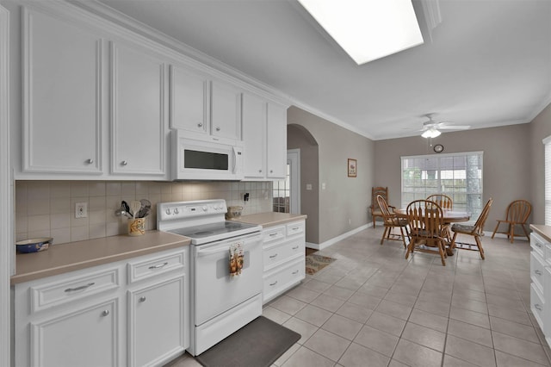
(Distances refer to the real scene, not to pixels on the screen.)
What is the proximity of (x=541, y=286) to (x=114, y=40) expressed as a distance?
3902mm

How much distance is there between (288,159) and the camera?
5031 mm

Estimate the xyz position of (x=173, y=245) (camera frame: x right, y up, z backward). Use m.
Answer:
(-0.73, -0.44, -1.77)

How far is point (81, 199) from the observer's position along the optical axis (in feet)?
6.19

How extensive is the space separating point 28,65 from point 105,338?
1641 millimetres

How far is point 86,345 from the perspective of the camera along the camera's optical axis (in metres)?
1.38

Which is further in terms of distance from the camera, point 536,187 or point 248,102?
point 536,187

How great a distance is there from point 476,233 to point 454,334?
255 centimetres

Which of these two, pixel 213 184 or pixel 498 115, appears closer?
pixel 213 184

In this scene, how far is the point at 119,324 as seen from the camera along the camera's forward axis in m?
1.51

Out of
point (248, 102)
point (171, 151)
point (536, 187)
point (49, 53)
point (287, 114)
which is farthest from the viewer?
point (536, 187)

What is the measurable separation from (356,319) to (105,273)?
2.14 metres

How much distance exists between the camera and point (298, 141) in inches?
192

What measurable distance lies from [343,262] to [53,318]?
139 inches

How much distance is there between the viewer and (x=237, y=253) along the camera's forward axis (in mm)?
2119

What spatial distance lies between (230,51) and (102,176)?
1621 mm

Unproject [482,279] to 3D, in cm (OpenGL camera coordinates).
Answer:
(271, -126, -325)

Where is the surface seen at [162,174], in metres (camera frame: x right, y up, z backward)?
(-0.95, 0.08, -2.08)

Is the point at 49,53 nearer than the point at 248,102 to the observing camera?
Yes

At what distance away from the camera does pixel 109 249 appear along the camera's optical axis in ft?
5.30

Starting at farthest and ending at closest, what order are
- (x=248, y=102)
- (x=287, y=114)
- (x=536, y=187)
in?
(x=536, y=187) → (x=287, y=114) → (x=248, y=102)

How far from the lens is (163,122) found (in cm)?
207

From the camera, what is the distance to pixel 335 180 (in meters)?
5.18
